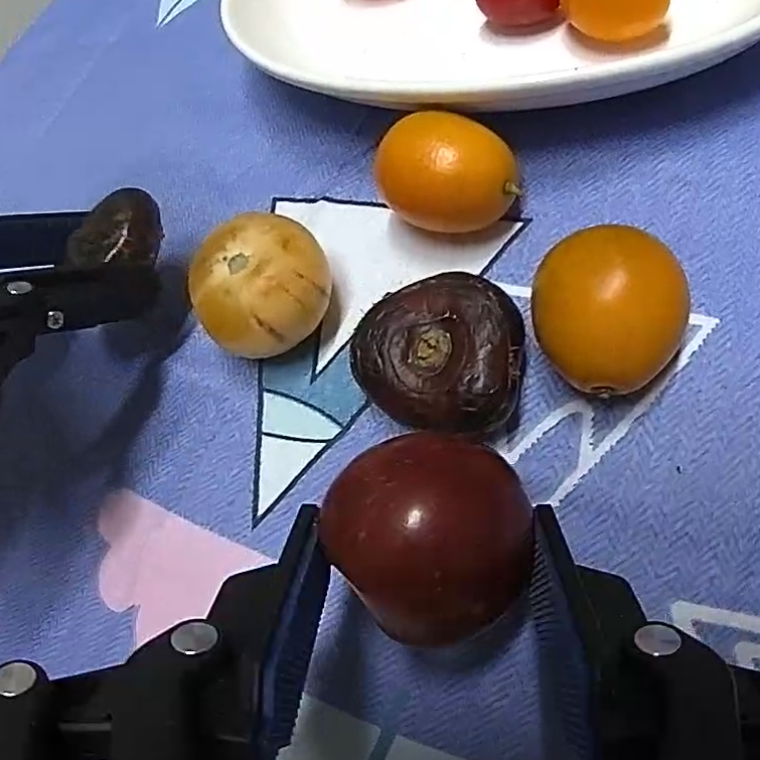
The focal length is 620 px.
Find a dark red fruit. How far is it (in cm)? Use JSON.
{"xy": [428, 537], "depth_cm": 9.9}
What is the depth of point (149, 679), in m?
0.065
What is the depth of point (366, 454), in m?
0.114
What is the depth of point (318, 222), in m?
0.197
